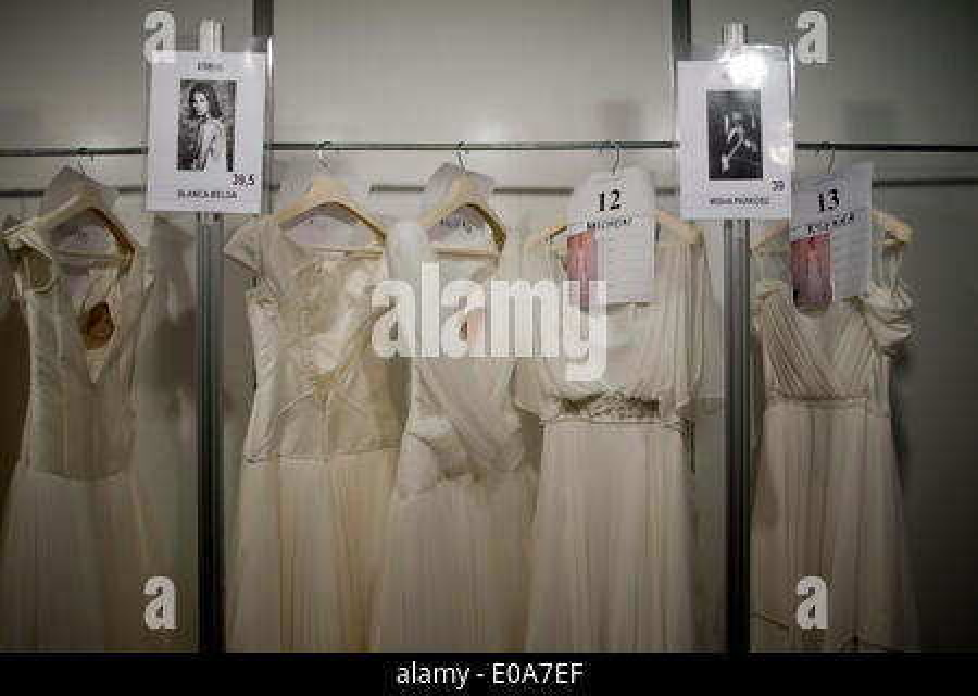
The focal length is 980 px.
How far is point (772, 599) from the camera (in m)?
2.058
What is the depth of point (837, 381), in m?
2.284
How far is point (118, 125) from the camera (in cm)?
213.1
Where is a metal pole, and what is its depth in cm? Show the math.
Location: (211, 407)
Opposite edges: (211, 20), (211, 651)
Size in pixels = 651 - 20 = 631 px
Actual size ≈ 125.6 cm
Depth = focal length · actual size / size in pixels = 980 · 125.6 / 631 = 195.1 cm
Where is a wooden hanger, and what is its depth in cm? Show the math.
Location: (659, 218)
Opposite edges: (527, 240), (696, 229)
Size in pixels = √((696 - 527)² + (240 - 229)²) = 169 px
Actual size ≈ 36.4 cm
Depth = focal length · actual size / size in pixels = 980 · 36.4 / 169 = 211.1 cm
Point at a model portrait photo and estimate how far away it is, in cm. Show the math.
Location: (735, 133)
Opposite edges: (731, 90), (737, 177)
Size in pixels = √((737 - 731)² + (177 - 90)²) = 87 px
Actual size ≈ 17.1 cm
Depth = focal length · actual size / size in pixels = 980 · 17.1 / 87 = 192.6 cm
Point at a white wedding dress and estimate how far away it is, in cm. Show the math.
Location: (309, 449)
Opposite edges: (305, 649), (309, 249)
Size in pixels = √((309 - 305)² + (649 - 249)²) = 400 px
Actual size ≈ 87.8 cm
Depth = focal length · actual size / size in pixels = 980 · 87.8 / 400 = 215.1 cm
